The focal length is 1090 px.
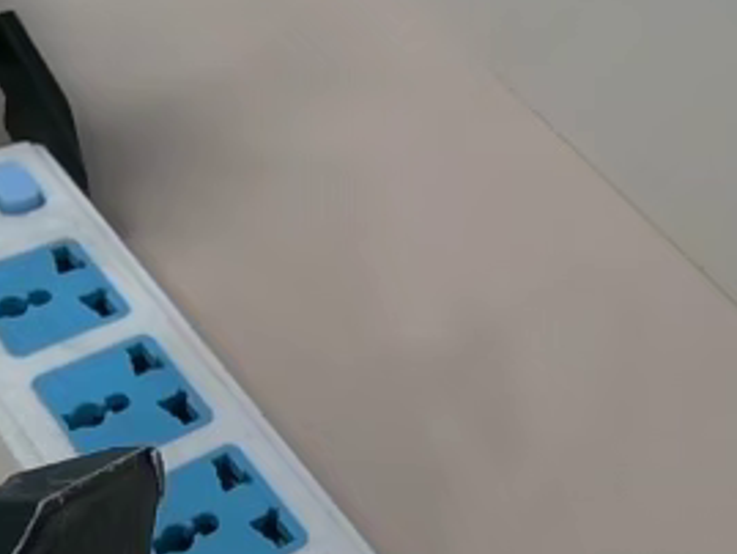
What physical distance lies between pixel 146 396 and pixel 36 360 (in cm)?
3.0

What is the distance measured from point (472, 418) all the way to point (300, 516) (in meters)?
0.09

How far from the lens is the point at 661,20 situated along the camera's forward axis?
19.99 inches

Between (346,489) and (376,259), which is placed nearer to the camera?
(346,489)

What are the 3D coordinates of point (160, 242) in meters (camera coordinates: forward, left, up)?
(0.356, 0.068, 0.011)

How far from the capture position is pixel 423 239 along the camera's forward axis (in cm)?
37.9

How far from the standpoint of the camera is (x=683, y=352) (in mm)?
362

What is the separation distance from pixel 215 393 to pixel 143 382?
18 mm

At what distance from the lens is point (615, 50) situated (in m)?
0.48

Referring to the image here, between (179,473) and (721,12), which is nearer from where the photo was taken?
(179,473)

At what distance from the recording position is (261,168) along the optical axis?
0.39m

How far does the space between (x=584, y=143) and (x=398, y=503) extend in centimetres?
19.2

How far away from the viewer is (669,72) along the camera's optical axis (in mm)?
479

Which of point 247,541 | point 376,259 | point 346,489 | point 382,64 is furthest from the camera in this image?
point 382,64

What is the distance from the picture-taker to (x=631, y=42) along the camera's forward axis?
490 millimetres

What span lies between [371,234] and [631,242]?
98mm

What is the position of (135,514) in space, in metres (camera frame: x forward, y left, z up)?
(0.096, 0.021, -0.021)

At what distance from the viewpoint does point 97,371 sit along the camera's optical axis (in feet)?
0.91

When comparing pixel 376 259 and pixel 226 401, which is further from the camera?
pixel 376 259

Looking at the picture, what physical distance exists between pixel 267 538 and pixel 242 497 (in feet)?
0.04

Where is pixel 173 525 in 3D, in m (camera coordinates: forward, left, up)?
(0.252, 0.046, -0.059)

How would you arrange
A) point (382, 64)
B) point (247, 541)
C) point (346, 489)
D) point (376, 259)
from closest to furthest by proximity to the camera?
point (247, 541), point (346, 489), point (376, 259), point (382, 64)

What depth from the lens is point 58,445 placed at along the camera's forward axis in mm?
260
